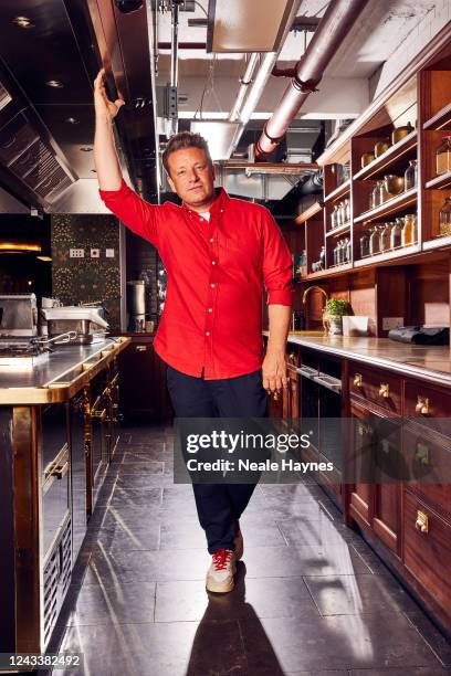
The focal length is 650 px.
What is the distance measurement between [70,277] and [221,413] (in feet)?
16.8

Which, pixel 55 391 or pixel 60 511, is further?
pixel 60 511

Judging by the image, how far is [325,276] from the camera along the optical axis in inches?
229

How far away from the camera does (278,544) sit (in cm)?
312

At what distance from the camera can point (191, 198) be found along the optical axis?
2.48 metres

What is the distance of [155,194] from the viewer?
6277 mm

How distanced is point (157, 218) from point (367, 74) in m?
4.29

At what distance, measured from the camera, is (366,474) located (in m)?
3.03

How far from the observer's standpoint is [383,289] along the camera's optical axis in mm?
4480

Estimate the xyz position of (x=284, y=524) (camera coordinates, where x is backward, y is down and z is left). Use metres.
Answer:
(-3.42, 0.98, -0.31)

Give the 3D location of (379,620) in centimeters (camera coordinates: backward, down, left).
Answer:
(-230, 99, -54)

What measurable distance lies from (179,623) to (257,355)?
1.02 metres

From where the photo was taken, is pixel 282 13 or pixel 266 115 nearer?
pixel 282 13

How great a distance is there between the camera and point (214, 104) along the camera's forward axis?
635 cm

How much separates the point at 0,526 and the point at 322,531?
73.7 inches

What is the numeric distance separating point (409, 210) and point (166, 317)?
234 centimetres

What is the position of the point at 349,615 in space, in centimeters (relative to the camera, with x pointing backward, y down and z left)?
(-234, 100, -45)

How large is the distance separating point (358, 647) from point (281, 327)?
3.77 ft

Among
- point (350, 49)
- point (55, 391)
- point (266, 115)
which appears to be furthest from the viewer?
point (266, 115)

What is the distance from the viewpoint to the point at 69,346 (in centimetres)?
393

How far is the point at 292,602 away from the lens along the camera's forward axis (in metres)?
2.46

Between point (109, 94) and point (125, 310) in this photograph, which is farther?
point (125, 310)

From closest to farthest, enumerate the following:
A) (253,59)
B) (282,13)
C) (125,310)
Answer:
1. (282,13)
2. (253,59)
3. (125,310)
